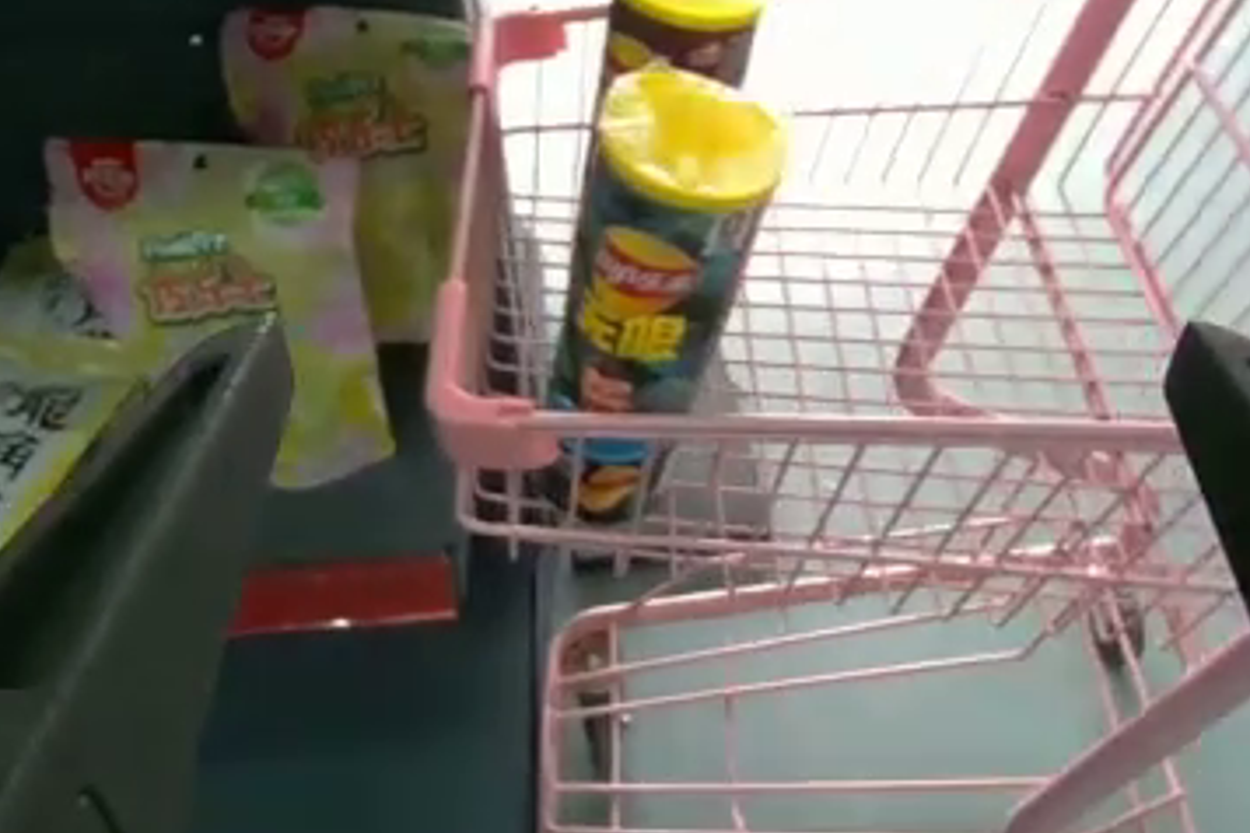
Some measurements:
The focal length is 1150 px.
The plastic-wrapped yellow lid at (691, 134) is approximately 66 mm in width.
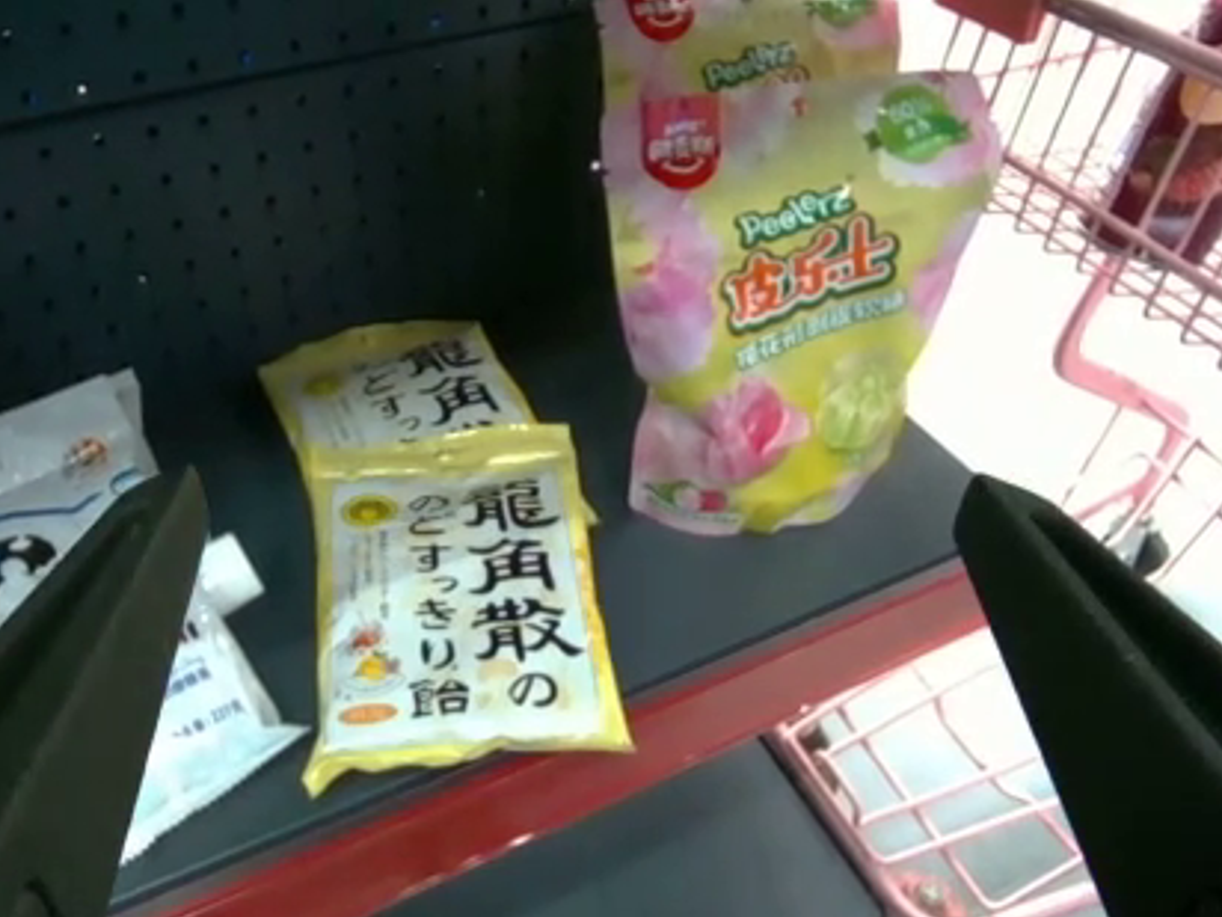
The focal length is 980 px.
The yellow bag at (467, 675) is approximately 123 mm in width.
